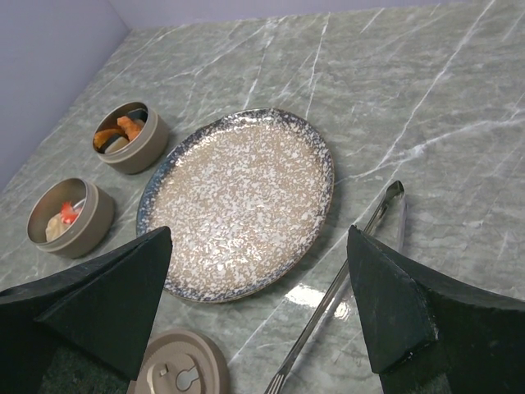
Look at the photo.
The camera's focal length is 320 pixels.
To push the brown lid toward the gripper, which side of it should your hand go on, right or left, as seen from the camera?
left

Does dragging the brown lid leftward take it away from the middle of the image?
yes

